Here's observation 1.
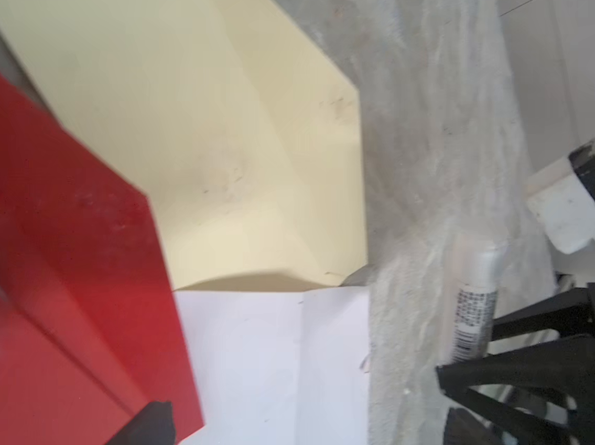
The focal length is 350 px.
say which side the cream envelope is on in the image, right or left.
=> left
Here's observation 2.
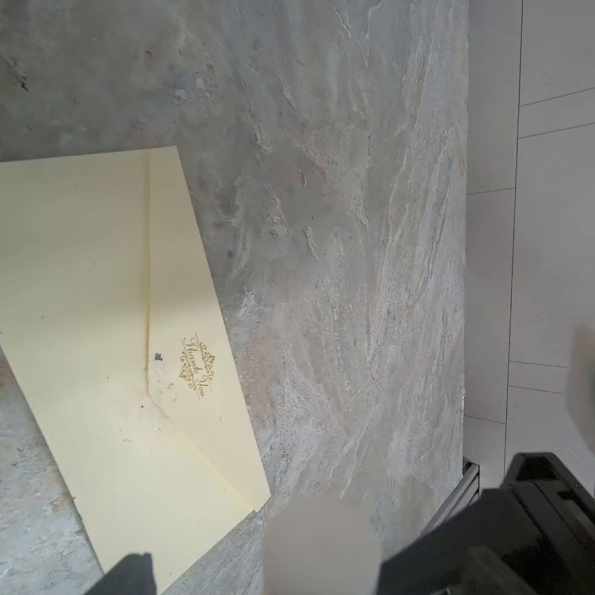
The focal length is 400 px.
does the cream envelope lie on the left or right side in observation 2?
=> left
